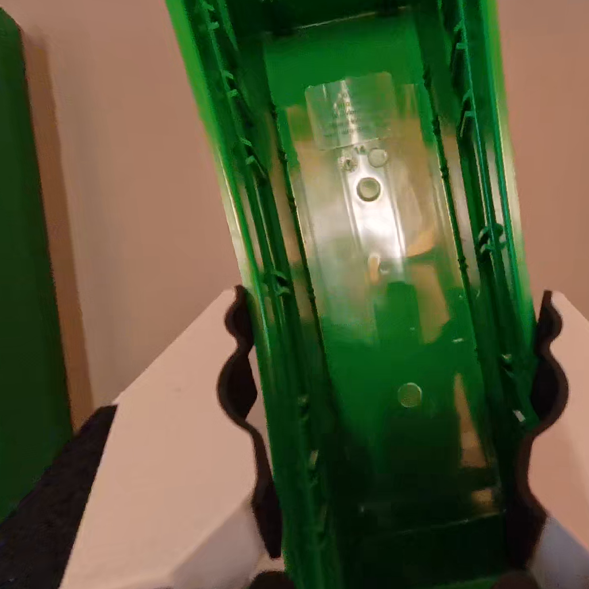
> How much distance separates the camera from the spot at (178, 385)?
I'd estimate 10cm.
> How far back from the lens is the narrow green bin at (322, 84)?
The depth is 22cm.
> So how far away from us is the spot at (71, 122) in this picture?
It's roughly 27cm from the lens.
> The spot at (168, 342): less than 40cm from camera?
Yes
> For the spot at (387, 101) and the spot at (101, 239), whose distance to the camera is larger?
The spot at (101, 239) is further away.
> The spot at (362, 144) is how far from the camera?
Roughly 21cm.
> the depth at the spot at (223, 436)?
Approximately 8cm.
> Kindly provide the distance between the narrow green bin at (322, 84) and the spot at (101, 239).
It's about 13cm.
